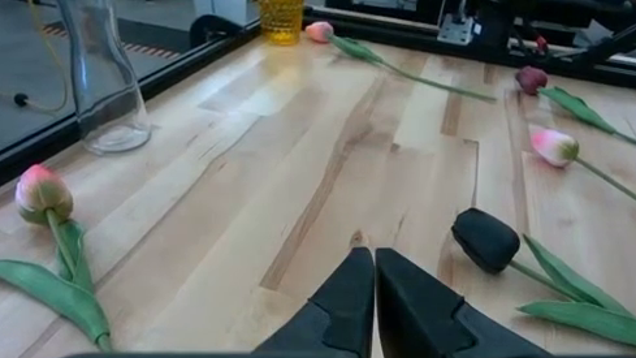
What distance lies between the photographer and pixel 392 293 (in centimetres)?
8.2

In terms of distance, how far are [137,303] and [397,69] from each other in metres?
0.48

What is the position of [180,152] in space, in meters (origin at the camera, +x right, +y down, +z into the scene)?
(-0.126, -0.024, 0.394)

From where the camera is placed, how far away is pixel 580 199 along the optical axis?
36.7 centimetres

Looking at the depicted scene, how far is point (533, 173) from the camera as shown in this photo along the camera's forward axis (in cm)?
39.8

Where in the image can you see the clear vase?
(99, 57)

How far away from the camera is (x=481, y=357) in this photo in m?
0.05

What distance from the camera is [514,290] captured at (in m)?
0.27

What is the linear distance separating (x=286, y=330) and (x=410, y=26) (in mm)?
743

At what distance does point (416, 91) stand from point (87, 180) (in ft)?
1.28

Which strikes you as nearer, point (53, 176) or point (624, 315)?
point (624, 315)

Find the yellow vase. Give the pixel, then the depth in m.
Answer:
(281, 5), 0.640 m

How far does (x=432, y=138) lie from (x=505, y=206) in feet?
0.39

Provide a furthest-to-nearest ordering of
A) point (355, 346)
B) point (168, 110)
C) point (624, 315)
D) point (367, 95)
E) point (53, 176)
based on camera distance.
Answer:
point (367, 95) → point (168, 110) → point (53, 176) → point (624, 315) → point (355, 346)

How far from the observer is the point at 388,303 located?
86 mm

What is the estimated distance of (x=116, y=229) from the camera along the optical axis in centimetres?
30.5

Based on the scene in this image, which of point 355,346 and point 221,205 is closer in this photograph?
point 355,346

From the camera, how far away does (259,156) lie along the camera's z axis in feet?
1.30

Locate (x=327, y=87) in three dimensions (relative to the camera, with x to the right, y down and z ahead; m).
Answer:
(0.013, -0.115, 0.539)
